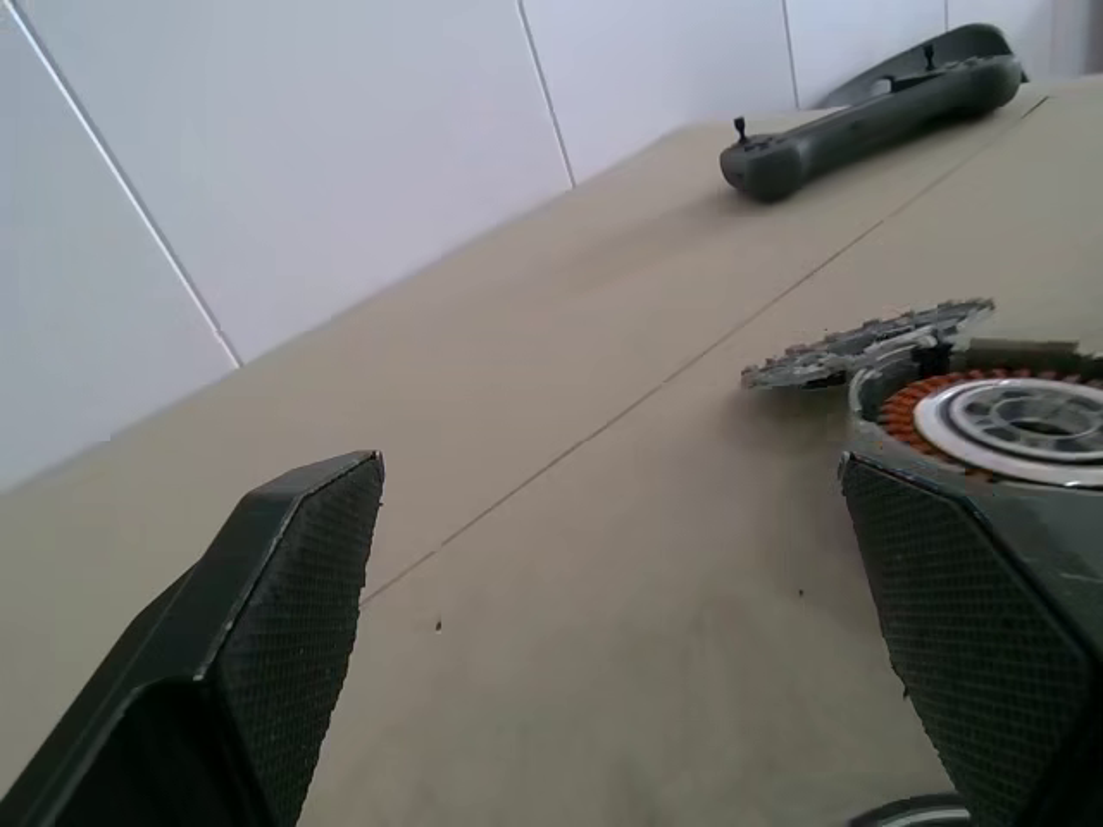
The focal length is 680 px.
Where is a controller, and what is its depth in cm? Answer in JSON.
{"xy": [767, 167], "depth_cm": 44.7}
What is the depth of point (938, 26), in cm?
94.8
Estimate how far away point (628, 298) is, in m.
0.408
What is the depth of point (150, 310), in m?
0.521
